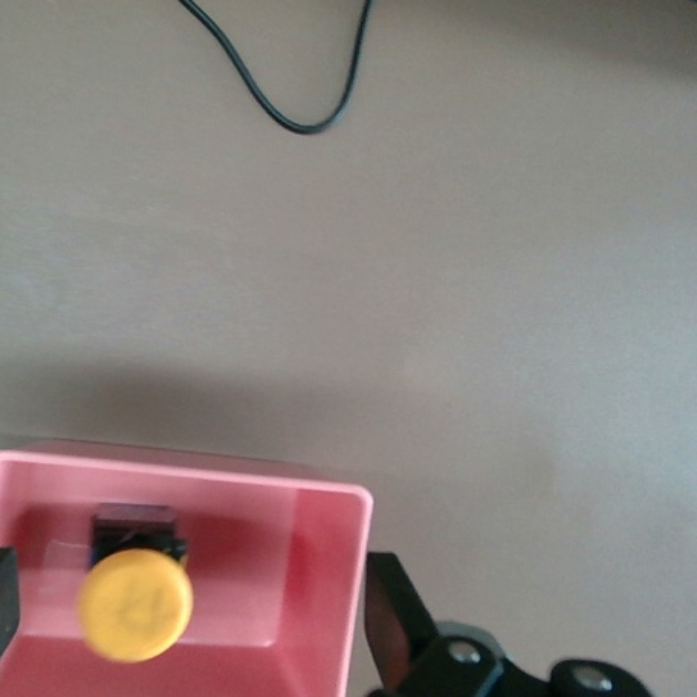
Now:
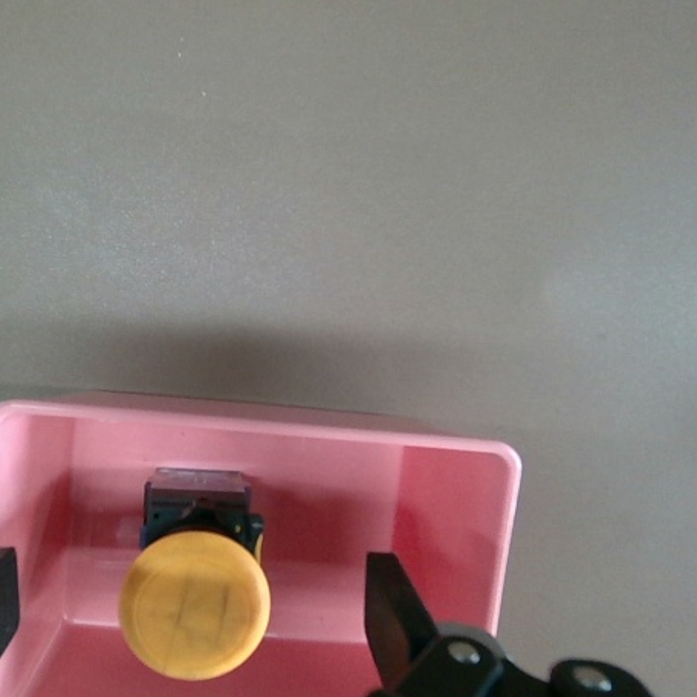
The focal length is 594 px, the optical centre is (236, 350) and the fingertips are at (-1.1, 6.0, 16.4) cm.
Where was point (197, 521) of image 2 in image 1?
[137, 543]
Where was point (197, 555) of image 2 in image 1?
[137, 567]
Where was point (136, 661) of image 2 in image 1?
[85, 650]
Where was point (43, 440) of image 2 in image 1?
[14, 481]
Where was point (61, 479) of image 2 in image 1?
[24, 511]
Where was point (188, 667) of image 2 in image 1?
[128, 651]
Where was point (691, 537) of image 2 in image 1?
[512, 558]
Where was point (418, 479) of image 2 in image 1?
[306, 513]
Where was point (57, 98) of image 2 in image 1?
[32, 205]
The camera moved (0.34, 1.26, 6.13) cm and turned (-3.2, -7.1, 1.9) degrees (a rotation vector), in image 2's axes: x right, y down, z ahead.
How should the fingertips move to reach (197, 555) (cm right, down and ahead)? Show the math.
In image 1: (137, 567)
Lens distortion: small
Without the rotation = (137, 567) rotated by (3.2, 7.1, -1.9) degrees = (219, 530)
Shift in y = 530 − 555 = -25 px
Pixels from centre = 530 − 350 = 180 px
Depth = (focal length × move down − pixels from centre × move ahead) / shift = (594 × 1.26 − 180 × 6.13) / (-25) = (748.44 − 1103.4) / (-25) = -354.96 / (-25) = 14.2 cm
Right of the camera = (x − centre x) × depth / focal length = (197 − 236) × 14.2 / 594 = -0.9 cm
Down from the camera = (y − centre y) × depth / focal length = (555 − 350) × 14.2 / 594 = 4.9 cm
Offset = (right, down, depth) − fingertips = (-0.9, 4.9, 14.2) − (-1.1, 6.0, 16.4) = (0.2, -1.1, -2.2) cm
Between the fingers? maybe
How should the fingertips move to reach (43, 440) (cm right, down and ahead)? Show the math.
In image 1: (14, 481)
Lens distortion: small
Without the rotation = (14, 481) rotated by (3.2, 7.1, -1.9) degrees = (100, 448)
Shift in x = 100 − 43 = 57 px
Pixels from centre = 100 − 236 = -136 px
Depth = (focal length × move right − pixels from centre × move ahead) / shift = (594 × 0.34 − (-136) × 6.13) / 57 = (201.96 − (-833.68)) / 57 = 1035.64 / 57 = 18.2 cm
Right of the camera = (x − centre x) × depth / focal length = (43 − 236) × 18.2 / 594 = -5.9 cm
Down from the camera = (y − centre y) × depth / focal length = (440 − 350) × 18.2 / 594 = 2.8 cm
Offset = (right, down, depth) − fingertips = (-5.9, 2.8, 18.2) − (-1.1, 6.0, 16.4) = (-4.8, -3.2, 1.8) cm
Between the fingers? no
